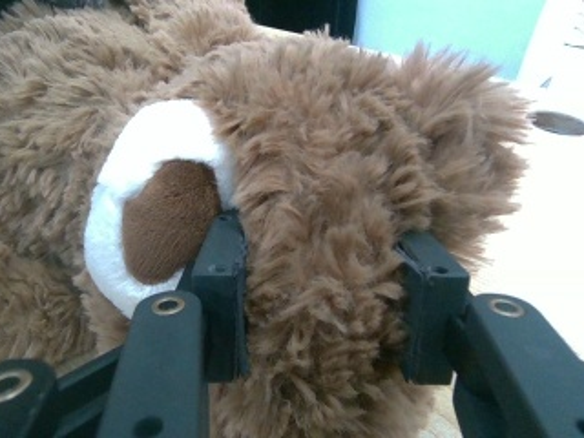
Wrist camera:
Please report the distance between the lens and pixel (x=269, y=50).
approx. 9.4 centimeters
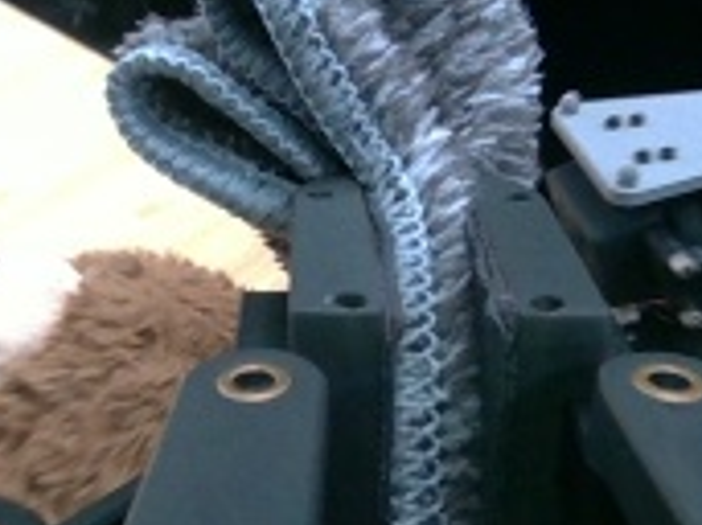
Please report the distance between the lens and the grey cloth at pixel (x=387, y=38).
approx. 11.4 centimeters
